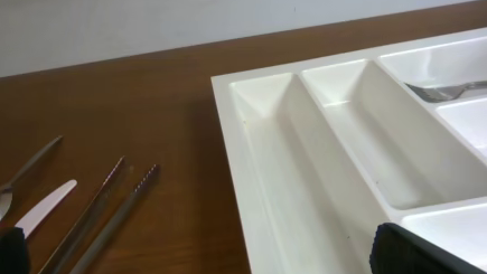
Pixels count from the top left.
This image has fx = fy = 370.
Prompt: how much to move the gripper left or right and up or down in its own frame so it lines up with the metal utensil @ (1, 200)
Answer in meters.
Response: Left 0.200 meters and down 0.161 meters.

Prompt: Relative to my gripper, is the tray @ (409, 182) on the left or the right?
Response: Right.

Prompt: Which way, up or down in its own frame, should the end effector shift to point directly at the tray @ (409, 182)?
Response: Down.

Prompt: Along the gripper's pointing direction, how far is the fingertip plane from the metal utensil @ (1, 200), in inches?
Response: 8.4 inches.

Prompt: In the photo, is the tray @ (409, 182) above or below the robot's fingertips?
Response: Above.

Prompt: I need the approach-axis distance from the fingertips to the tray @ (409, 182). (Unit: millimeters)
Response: 183 millimeters.

